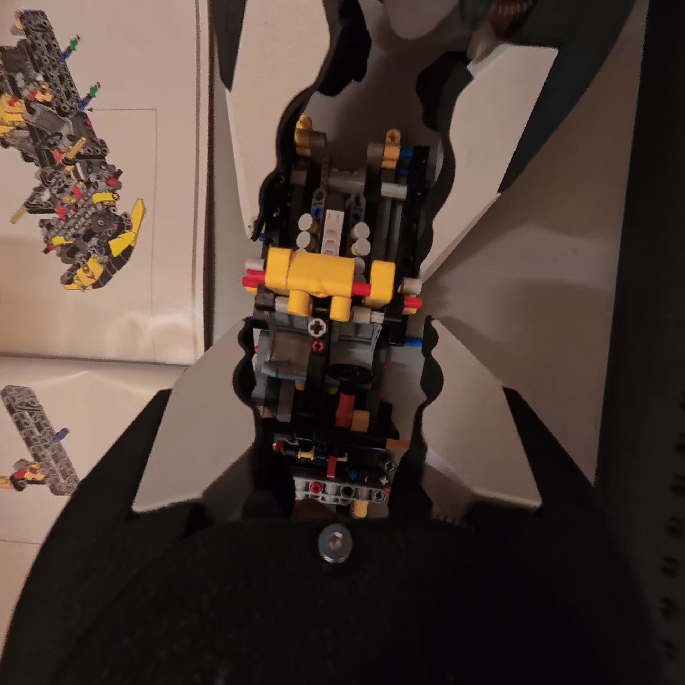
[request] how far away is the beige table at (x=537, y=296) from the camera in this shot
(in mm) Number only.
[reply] 168
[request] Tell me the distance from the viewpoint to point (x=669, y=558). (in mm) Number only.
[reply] 147
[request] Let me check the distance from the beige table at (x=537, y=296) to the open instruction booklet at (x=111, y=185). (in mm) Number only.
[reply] 259
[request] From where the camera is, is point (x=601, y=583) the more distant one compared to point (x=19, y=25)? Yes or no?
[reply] no
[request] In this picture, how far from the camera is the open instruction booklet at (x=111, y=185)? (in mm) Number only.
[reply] 170
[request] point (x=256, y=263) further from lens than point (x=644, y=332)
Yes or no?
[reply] no
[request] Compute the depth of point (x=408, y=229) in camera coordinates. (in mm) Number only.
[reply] 148
